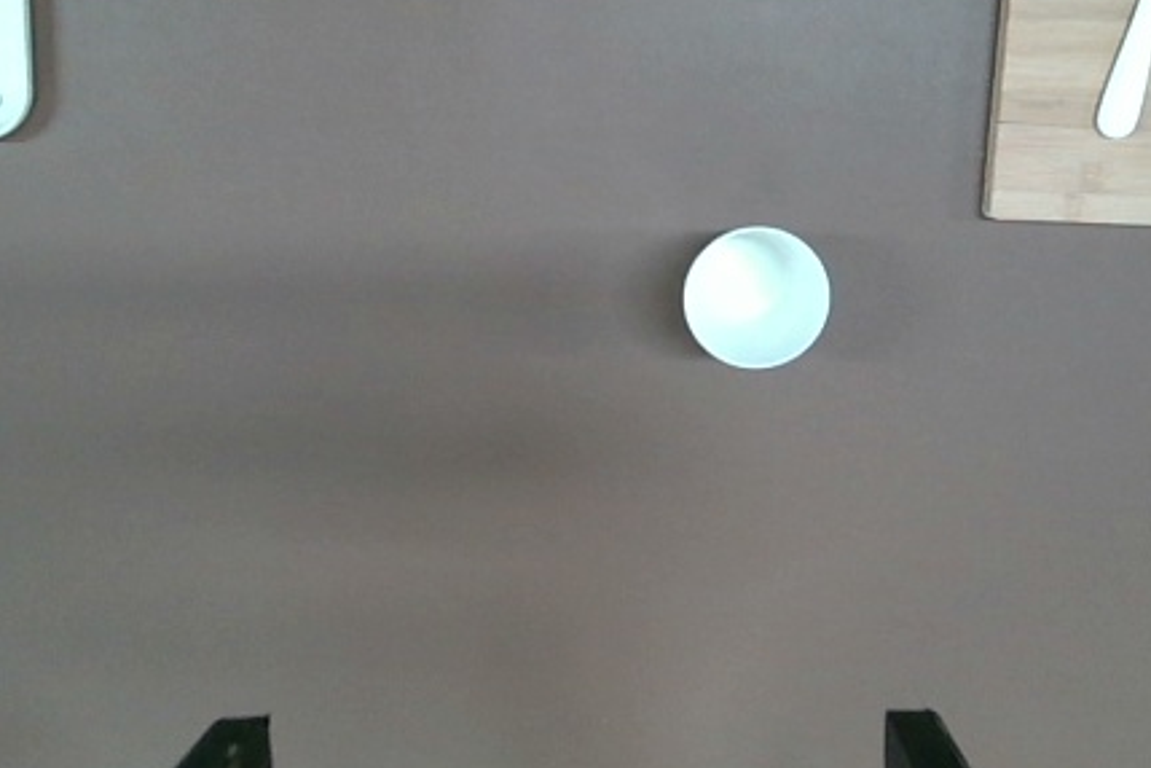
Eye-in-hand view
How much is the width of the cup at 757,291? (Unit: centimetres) Best guess: 8 centimetres.
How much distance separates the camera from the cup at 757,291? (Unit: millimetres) Close to 582 millimetres.
